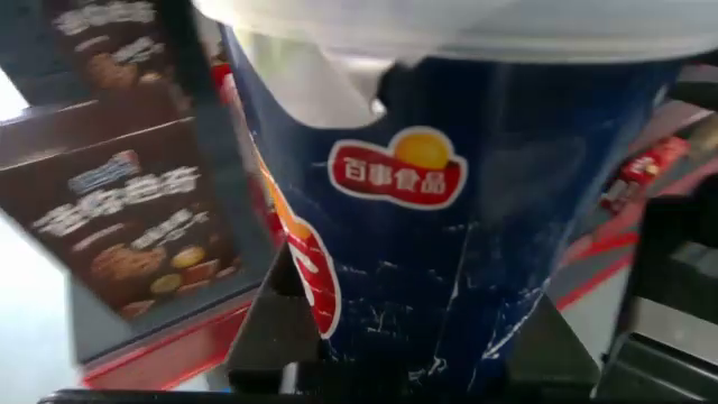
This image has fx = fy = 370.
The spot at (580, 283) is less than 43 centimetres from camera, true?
yes
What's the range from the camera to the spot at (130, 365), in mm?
Maybe 234 millimetres.
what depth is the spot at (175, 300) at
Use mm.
Roughly 258 millimetres from the viewpoint.
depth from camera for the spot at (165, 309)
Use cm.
Its depth is about 25.4 centimetres.
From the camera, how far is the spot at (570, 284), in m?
0.290 metres.
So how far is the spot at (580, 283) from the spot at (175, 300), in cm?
Somewhere around 31.0 centimetres.
